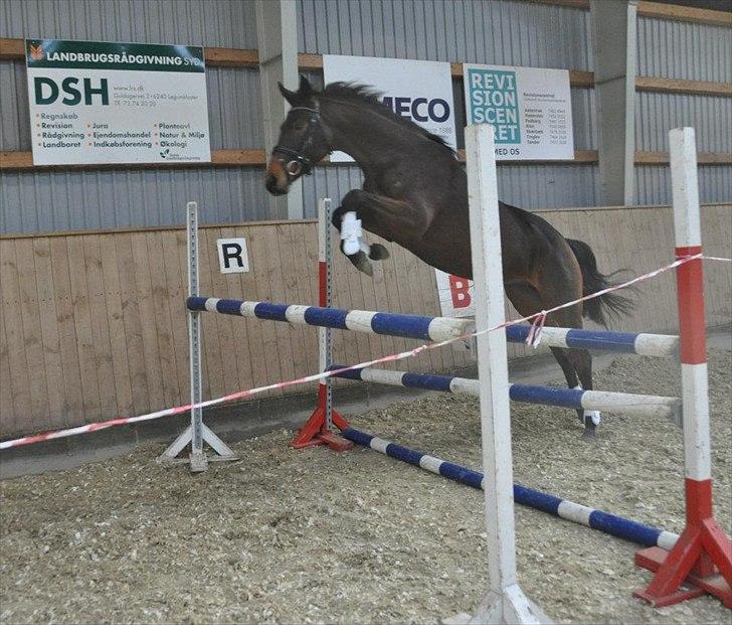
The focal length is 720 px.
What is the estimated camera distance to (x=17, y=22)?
4383mm

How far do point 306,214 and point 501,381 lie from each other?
3672 mm

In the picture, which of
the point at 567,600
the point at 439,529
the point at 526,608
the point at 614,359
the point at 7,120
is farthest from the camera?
the point at 614,359

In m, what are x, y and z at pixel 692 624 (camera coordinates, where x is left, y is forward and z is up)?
(-0.83, 1.83, -0.79)

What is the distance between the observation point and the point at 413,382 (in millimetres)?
3383

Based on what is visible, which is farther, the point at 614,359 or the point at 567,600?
the point at 614,359

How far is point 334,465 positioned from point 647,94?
520 cm

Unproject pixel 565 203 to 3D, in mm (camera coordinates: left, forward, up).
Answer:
(-1781, 6426, 969)

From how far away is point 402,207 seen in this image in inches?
130

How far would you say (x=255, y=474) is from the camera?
3.49 metres

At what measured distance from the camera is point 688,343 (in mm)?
1850

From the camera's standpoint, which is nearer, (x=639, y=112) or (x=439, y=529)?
(x=439, y=529)

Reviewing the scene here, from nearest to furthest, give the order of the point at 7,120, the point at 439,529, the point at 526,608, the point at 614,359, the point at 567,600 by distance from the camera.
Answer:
1. the point at 526,608
2. the point at 567,600
3. the point at 439,529
4. the point at 7,120
5. the point at 614,359

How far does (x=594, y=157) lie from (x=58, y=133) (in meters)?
4.50

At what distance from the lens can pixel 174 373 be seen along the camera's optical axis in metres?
4.39

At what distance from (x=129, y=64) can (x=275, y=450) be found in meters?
2.64

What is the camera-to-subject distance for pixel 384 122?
11.5 ft

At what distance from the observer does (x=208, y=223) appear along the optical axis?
15.4 feet

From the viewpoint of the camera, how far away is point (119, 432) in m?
4.24

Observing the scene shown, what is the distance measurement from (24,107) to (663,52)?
5.71 m

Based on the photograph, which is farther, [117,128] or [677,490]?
[117,128]

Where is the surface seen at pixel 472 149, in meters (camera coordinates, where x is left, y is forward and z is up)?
(-0.25, 1.68, 0.38)

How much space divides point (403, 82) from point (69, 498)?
3752 mm
